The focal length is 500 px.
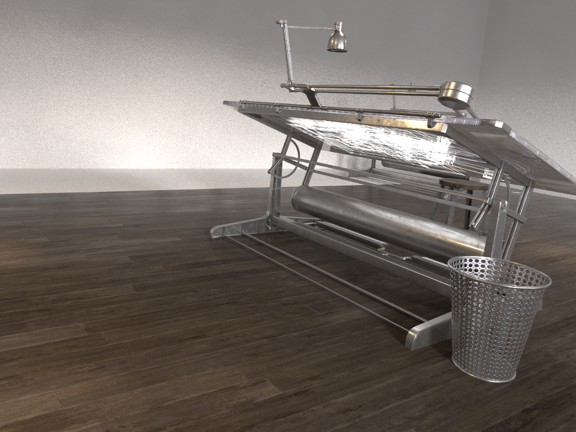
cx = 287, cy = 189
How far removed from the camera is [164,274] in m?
2.57

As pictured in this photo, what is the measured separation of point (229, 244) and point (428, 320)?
4.99ft

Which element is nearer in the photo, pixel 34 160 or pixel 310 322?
pixel 310 322

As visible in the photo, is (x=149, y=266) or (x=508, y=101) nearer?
(x=149, y=266)

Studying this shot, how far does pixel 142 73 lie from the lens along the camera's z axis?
6163mm

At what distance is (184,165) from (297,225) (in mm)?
3739

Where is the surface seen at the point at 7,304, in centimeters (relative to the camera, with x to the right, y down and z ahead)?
(-116, 47, 206)

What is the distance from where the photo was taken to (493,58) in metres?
9.80

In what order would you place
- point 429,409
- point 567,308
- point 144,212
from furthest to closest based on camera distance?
point 144,212 > point 567,308 > point 429,409

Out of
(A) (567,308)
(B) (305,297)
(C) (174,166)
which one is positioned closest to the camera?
(B) (305,297)

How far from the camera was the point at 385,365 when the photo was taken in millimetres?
1807

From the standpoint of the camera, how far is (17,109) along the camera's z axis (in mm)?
5453

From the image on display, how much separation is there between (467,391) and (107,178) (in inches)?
181

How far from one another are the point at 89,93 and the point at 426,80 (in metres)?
5.98

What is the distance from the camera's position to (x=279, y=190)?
3578 mm

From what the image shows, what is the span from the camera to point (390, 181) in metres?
7.13

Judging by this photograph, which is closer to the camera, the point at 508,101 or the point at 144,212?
the point at 144,212

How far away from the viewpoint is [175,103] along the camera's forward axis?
6480mm

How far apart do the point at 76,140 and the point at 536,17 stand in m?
8.14

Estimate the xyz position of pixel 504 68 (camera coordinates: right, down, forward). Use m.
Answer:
(4.18, -2.33, 9.61)

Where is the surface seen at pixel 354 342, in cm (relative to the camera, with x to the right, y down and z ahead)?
(26, 60, 197)

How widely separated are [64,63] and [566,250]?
536 centimetres

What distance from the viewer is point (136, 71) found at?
6.12m
